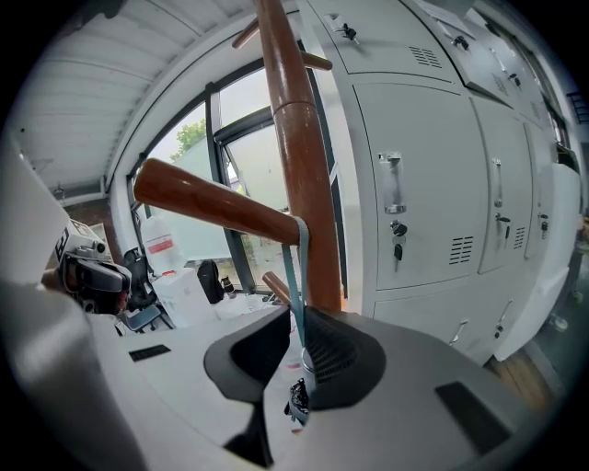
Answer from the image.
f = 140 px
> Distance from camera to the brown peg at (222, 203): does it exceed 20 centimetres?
no
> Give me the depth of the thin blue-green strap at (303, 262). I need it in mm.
104 millimetres
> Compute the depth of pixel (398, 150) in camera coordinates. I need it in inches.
7.5 inches
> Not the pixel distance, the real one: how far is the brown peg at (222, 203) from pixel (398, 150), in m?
0.288 metres
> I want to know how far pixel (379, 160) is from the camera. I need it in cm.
20.4 centimetres
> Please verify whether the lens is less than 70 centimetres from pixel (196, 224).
no
